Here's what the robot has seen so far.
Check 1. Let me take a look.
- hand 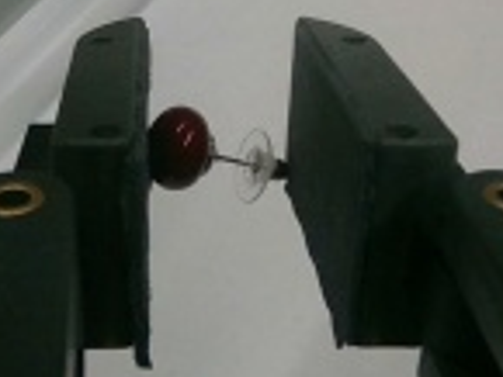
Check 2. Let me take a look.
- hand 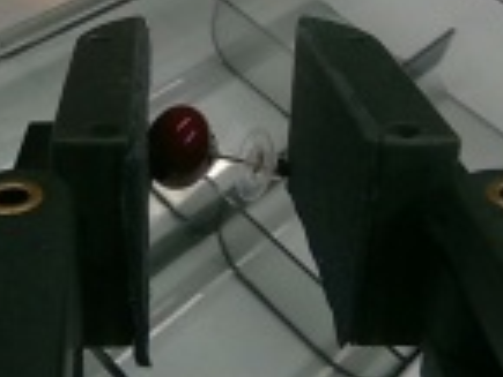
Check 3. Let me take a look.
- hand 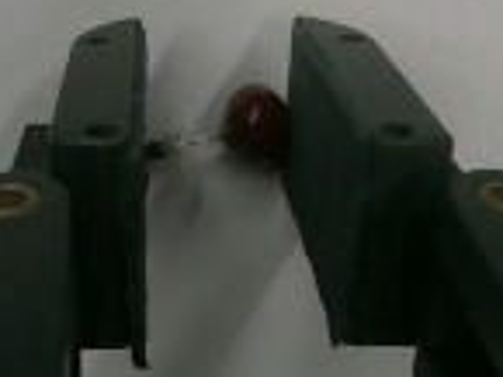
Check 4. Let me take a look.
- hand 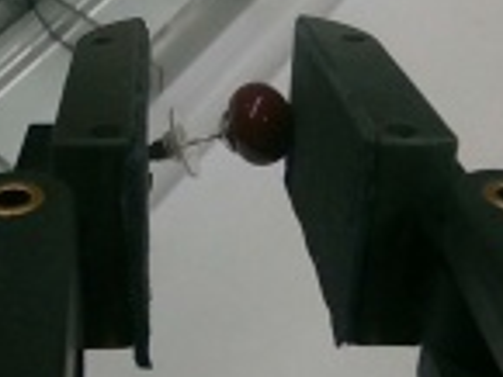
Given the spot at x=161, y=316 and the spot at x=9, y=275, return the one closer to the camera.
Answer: The spot at x=9, y=275.
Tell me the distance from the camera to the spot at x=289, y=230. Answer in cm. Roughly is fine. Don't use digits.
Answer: Twenty-four centimetres.
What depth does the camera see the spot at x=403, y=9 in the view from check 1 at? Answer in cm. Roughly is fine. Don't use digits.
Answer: Twenty-four centimetres.
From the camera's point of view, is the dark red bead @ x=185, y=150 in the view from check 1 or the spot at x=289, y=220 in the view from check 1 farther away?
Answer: The spot at x=289, y=220 in the view from check 1.
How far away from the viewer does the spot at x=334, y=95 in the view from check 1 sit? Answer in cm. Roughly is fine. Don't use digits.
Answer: Nine centimetres.
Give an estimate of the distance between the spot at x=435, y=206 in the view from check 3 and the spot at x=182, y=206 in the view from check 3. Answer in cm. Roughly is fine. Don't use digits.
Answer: Four centimetres.
